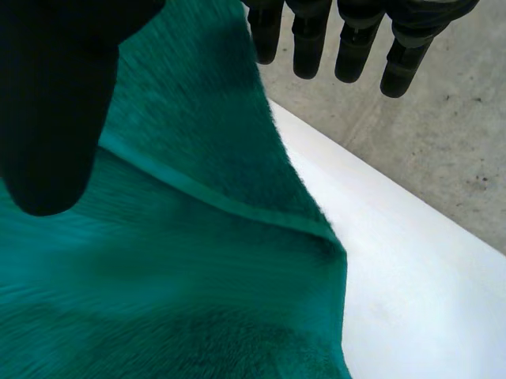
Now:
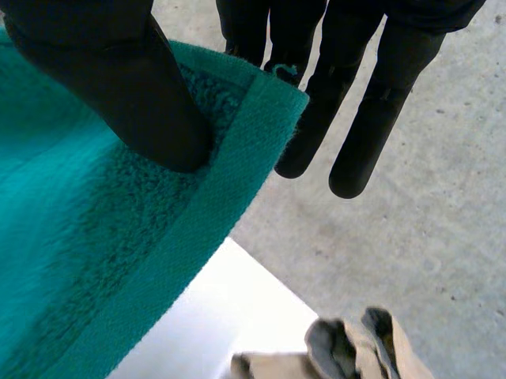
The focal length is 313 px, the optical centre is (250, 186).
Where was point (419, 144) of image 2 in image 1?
out of view
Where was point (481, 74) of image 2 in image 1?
out of view
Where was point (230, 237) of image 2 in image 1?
[472, 234]
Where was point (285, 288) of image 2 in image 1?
out of view
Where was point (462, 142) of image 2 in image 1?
out of view
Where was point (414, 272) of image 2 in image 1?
out of view
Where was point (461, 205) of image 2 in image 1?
out of view
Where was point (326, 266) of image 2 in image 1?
out of view
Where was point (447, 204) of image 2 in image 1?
out of view
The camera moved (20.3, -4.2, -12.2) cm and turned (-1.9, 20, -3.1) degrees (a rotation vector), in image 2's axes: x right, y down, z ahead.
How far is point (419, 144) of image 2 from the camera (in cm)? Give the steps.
Match in image 1: out of view, so can't triangulate
Depth ≈ 54.6 cm
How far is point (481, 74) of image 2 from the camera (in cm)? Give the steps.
Match in image 1: out of view, so can't triangulate
Depth ≈ 49.7 cm
